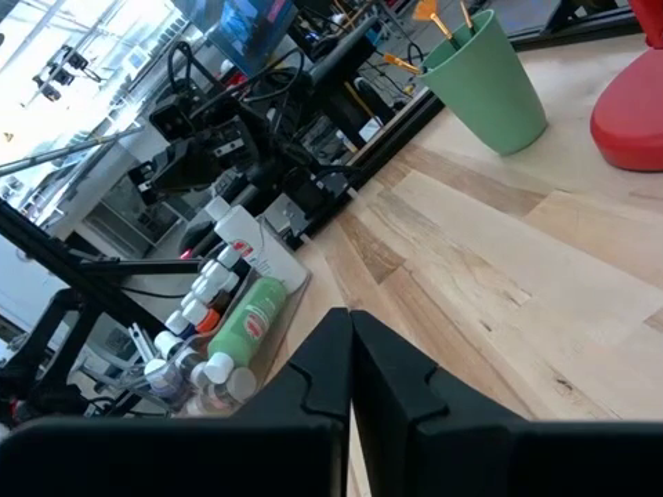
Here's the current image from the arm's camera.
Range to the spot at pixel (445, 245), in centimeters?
The camera is 44.3 centimeters from the spot at pixel (445, 245).
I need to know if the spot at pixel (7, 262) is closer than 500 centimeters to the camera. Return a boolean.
true
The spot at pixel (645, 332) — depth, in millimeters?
The camera is 244 millimeters from the spot at pixel (645, 332).
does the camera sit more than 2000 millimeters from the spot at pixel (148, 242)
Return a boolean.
true
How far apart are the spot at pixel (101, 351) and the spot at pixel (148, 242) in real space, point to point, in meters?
It comes to 1.918 meters.
